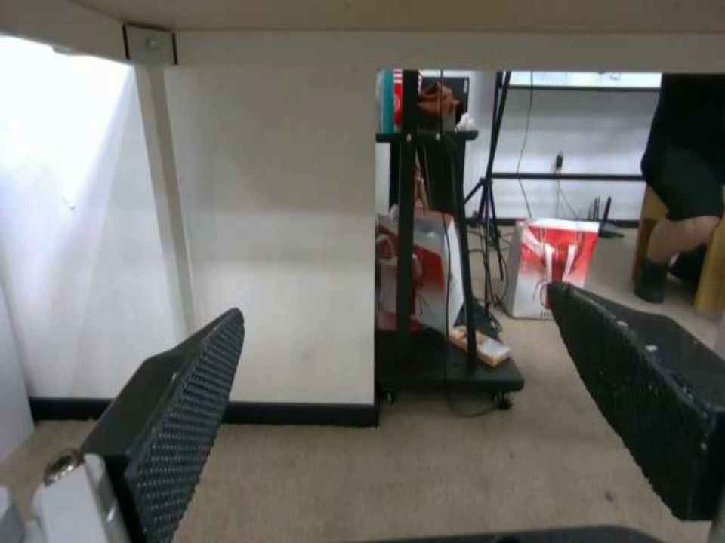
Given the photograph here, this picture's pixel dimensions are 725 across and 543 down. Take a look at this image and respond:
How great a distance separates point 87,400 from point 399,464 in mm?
828

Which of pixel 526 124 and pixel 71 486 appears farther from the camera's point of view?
pixel 526 124

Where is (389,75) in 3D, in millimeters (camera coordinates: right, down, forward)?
(62, -392, 934)

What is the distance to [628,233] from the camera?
2813 mm

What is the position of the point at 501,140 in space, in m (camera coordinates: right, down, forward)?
(1.047, -0.798, 2.808)

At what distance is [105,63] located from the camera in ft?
2.481

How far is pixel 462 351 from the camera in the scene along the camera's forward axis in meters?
1.124

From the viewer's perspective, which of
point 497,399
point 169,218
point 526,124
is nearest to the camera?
point 169,218

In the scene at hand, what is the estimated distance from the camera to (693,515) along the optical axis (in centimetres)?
6.8

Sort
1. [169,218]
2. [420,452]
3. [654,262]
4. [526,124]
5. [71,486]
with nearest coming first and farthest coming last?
[71,486]
[169,218]
[420,452]
[654,262]
[526,124]

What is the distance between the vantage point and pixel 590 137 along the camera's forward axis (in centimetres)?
280.4

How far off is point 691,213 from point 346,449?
154.4 cm

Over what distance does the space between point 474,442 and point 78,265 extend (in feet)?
3.368

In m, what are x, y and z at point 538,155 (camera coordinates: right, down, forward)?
(1.346, -0.720, 2.838)

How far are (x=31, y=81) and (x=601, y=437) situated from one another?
4.879 feet

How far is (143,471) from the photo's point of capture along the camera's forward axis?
65mm

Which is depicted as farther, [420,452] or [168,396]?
[420,452]

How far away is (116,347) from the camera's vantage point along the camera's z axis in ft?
3.039

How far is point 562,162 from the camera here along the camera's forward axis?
9.345ft

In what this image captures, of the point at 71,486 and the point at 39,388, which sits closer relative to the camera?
the point at 71,486

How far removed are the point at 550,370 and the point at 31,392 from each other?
1.513m

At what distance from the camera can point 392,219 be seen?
3.617 ft

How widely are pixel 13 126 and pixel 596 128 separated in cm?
328.8
